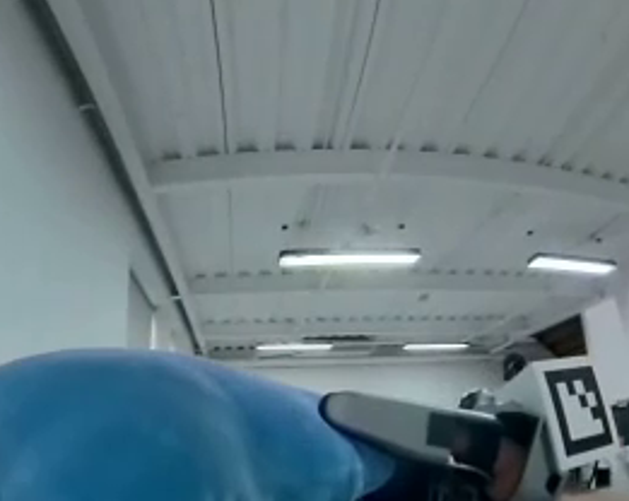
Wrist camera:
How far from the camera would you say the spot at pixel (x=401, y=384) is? 628 cm from the camera.
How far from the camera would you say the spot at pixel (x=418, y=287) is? 449 cm from the camera.
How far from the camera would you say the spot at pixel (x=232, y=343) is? 552 cm from the camera.
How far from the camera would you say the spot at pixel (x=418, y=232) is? 367 cm from the camera.
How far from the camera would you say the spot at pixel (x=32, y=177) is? 106 cm from the camera.
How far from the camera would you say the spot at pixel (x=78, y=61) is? 133 cm from the camera.
